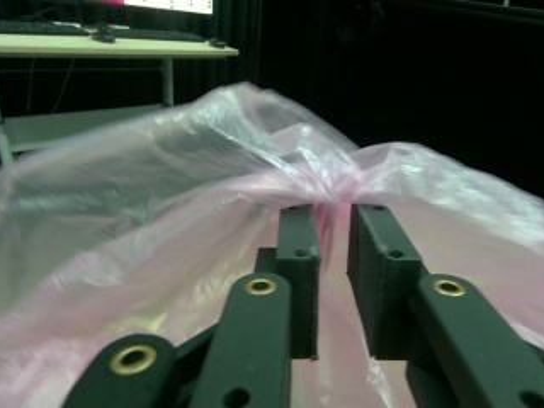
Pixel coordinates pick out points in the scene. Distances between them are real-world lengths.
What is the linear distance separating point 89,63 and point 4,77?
14.21 inches

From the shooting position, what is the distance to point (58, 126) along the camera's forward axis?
1736mm

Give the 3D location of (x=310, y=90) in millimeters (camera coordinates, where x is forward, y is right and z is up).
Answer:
(1652, 175, 509)

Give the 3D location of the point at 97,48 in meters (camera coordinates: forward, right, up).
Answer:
(1.292, -0.588, 0.528)

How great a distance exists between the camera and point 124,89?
2036 millimetres

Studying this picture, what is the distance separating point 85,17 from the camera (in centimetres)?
163.7

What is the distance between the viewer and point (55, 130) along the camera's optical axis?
1.72m

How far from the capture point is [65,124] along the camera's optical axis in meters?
1.76

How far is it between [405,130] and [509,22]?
1.622 feet

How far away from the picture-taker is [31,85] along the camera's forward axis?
1832 millimetres

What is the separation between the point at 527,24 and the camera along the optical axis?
39.32 inches

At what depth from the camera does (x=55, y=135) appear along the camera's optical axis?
1.72 metres

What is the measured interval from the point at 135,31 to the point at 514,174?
61.97 inches

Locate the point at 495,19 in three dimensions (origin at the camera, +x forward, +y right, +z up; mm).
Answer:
(1064, 679, 561)

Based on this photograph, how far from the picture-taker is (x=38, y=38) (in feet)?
4.34
